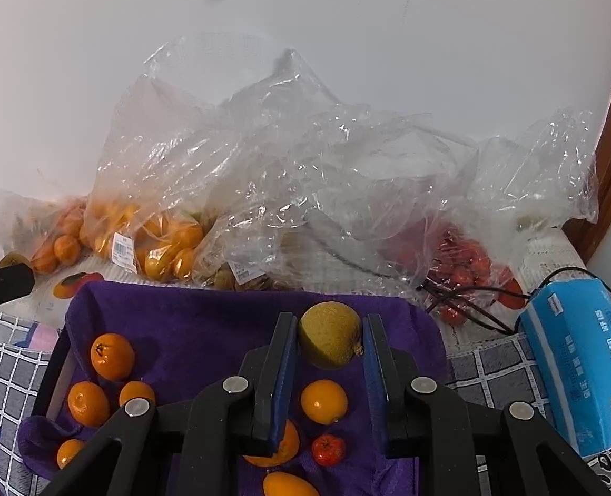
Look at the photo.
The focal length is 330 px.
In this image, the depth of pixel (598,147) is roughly 31.0 cm.
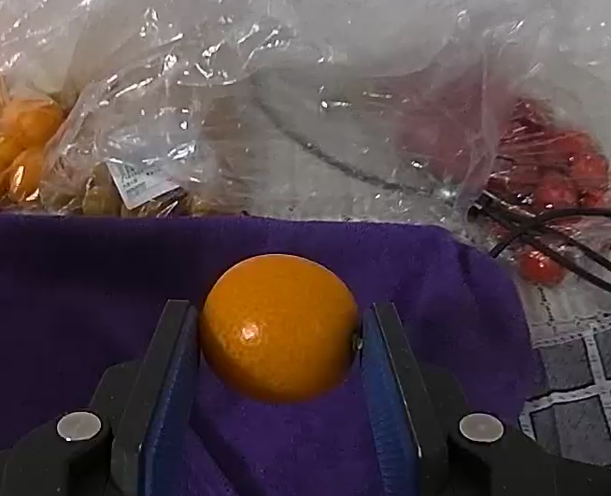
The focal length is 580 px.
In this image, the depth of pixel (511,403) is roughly 19.7 cm.
